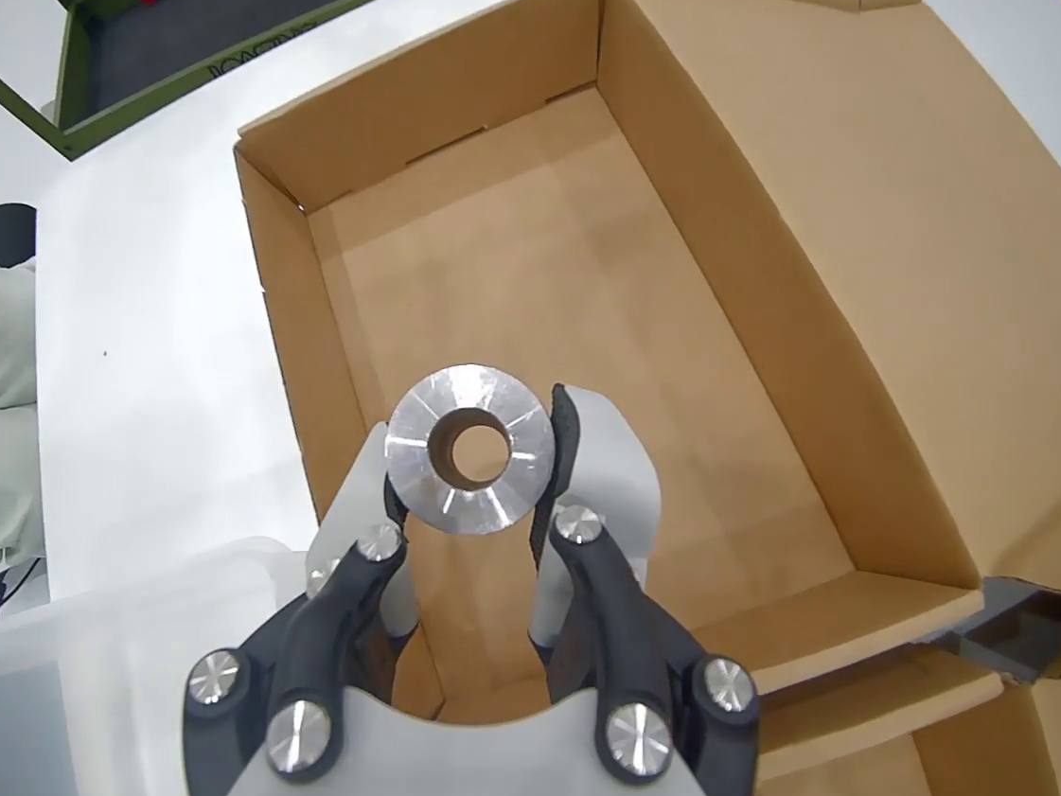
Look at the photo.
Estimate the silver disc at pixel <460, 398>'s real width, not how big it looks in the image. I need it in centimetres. about 3.9 cm
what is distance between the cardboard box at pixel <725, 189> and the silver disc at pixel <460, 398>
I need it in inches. about 6.9 in
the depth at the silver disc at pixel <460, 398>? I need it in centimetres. about 10.5 cm
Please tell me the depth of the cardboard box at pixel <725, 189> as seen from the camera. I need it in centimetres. about 19.6 cm
